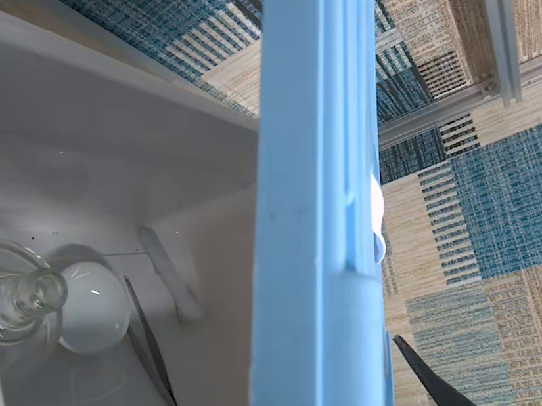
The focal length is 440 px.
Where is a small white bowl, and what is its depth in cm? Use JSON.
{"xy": [94, 307], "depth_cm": 34.5}
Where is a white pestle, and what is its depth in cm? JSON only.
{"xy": [169, 279], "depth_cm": 43.7}
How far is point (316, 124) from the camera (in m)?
0.070
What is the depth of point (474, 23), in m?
0.633
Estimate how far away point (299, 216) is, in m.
0.069
